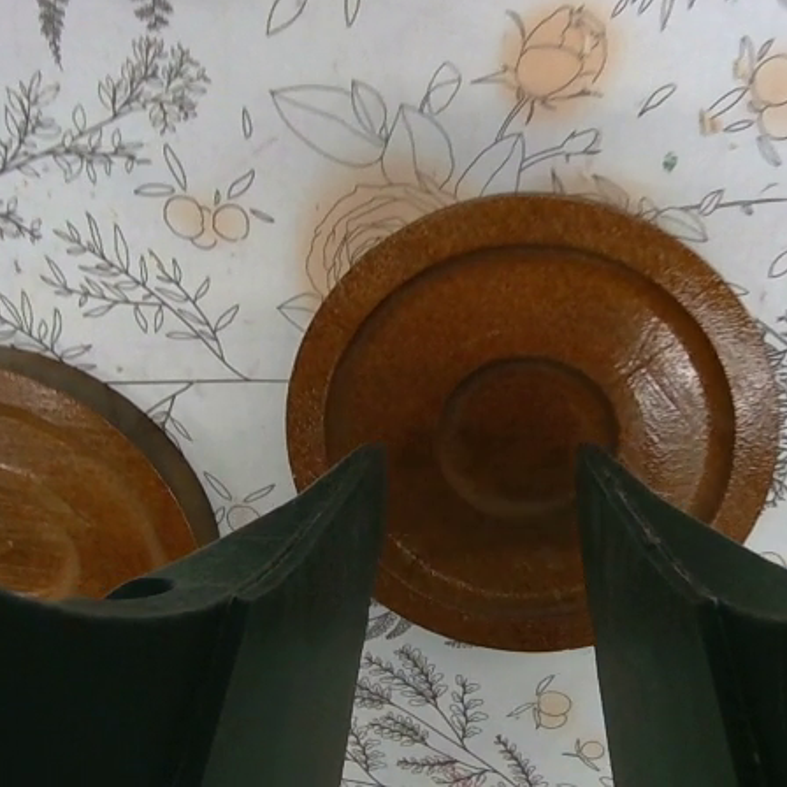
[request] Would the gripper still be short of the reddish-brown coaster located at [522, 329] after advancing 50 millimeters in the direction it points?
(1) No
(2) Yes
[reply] 1
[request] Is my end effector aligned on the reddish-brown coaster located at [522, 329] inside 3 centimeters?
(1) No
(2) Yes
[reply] 2
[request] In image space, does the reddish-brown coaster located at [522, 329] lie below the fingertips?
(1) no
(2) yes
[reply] 1
